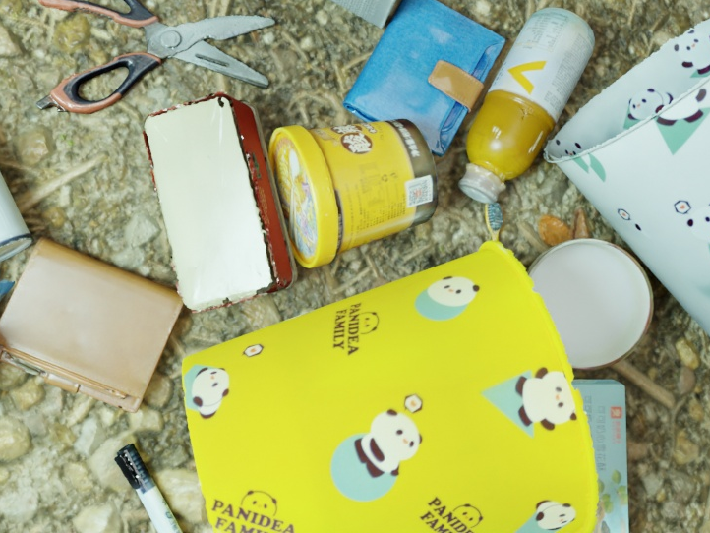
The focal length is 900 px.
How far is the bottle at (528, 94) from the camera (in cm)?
82.0
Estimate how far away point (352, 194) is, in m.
0.703
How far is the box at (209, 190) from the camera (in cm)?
73.8
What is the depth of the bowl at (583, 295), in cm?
79.9
